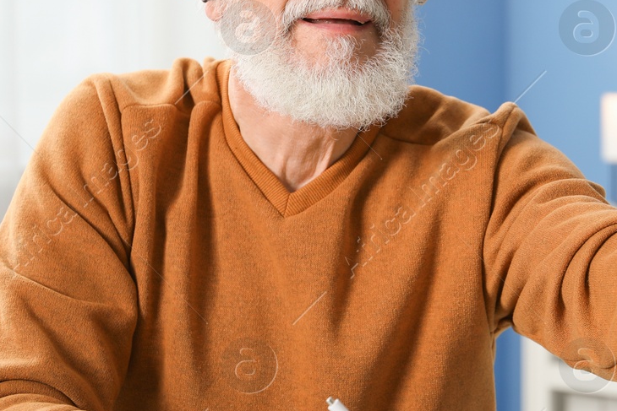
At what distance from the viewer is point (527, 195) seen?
138 centimetres

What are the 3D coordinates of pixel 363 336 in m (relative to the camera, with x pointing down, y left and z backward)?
(0.15, -0.06, -1.37)

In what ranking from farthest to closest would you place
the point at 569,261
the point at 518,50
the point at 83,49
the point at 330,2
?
the point at 518,50, the point at 83,49, the point at 330,2, the point at 569,261

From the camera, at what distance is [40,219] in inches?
53.5

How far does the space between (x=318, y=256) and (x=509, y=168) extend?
9.9 inches

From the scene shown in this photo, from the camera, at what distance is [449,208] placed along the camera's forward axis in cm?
142

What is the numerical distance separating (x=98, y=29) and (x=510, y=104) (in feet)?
6.02

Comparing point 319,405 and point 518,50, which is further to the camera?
point 518,50

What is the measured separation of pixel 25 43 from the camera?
9.67 feet

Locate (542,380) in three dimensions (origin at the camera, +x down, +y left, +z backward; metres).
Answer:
(0.48, -0.63, -3.22)

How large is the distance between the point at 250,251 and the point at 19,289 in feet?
0.89

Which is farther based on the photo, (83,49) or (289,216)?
(83,49)

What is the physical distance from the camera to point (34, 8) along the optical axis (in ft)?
9.72

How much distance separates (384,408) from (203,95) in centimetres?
45

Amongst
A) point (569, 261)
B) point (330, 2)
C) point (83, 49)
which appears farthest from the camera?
point (83, 49)

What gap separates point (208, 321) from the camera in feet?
4.54

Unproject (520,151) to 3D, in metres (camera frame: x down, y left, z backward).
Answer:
(-0.07, -0.26, -1.44)

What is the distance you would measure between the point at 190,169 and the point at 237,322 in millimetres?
200

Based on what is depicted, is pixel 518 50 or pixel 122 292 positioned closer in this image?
pixel 122 292

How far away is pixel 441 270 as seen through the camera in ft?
4.62

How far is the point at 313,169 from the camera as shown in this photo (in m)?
1.51

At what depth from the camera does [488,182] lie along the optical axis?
1411 mm

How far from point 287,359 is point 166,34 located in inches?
80.5
